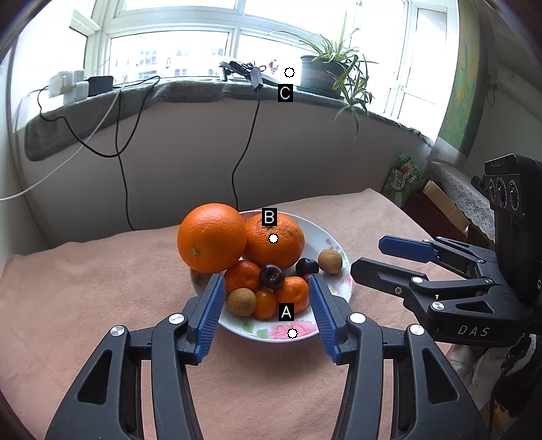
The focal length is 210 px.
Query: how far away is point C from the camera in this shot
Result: Close to 1015 mm.
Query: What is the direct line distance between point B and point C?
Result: Roughly 1246 mm.
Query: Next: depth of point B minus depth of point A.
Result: It's 48 mm deeper.
